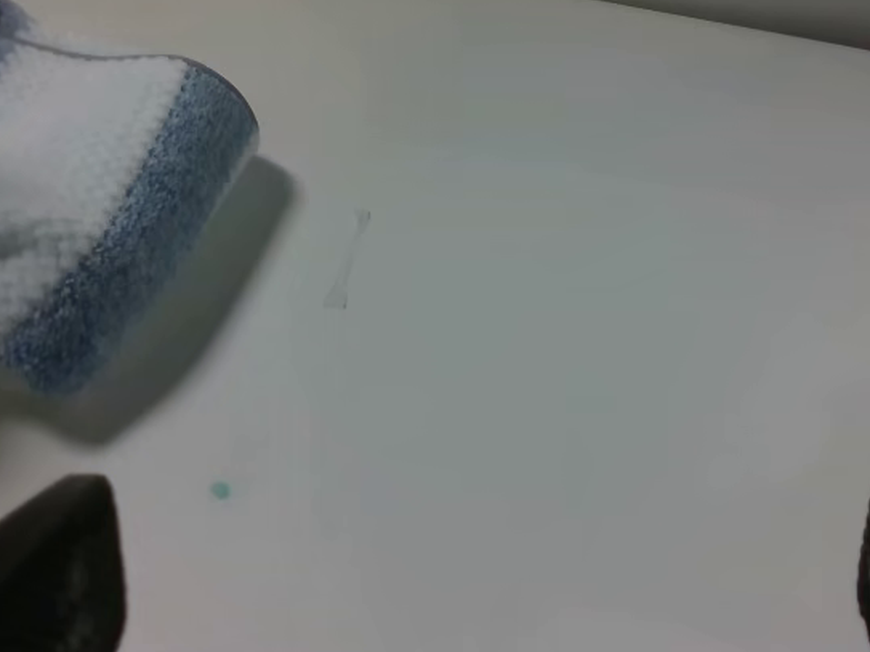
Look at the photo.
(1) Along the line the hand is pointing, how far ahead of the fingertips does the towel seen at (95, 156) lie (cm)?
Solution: 31.4cm
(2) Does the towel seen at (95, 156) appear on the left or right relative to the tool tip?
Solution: left
